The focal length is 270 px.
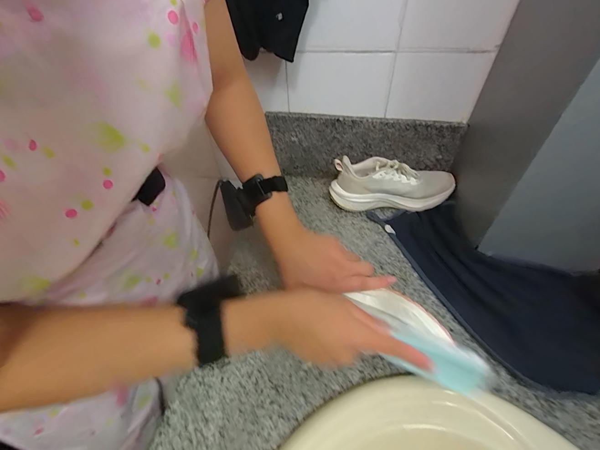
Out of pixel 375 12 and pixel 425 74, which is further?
pixel 425 74

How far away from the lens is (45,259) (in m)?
0.202

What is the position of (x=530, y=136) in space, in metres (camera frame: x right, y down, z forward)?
(0.377, -0.145, 0.439)

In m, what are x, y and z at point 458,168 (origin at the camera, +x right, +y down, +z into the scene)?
(0.381, -0.135, 0.641)

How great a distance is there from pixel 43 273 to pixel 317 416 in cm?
30.9

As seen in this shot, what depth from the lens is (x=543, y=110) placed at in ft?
1.281

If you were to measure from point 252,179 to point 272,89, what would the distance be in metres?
0.280

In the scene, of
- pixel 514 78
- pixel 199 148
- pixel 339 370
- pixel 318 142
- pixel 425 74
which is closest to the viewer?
pixel 339 370

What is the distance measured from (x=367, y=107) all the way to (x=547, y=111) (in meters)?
0.272

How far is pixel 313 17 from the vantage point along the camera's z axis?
449 millimetres

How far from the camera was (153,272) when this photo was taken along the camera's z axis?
0.315 meters

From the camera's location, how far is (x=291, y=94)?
21.11 inches

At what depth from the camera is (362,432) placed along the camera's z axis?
0.317 m

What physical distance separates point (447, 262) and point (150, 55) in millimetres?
487

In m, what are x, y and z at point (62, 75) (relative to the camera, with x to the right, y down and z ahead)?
(-0.150, -0.094, 0.169)

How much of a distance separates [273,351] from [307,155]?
418 mm

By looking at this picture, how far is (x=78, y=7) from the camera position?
16.2 centimetres

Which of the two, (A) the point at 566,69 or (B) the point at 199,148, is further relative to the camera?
(B) the point at 199,148

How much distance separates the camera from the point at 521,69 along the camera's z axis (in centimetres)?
40.3

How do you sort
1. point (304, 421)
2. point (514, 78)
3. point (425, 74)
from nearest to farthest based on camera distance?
point (304, 421) < point (514, 78) < point (425, 74)

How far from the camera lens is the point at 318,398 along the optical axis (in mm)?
328

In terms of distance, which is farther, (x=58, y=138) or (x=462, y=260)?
(x=462, y=260)
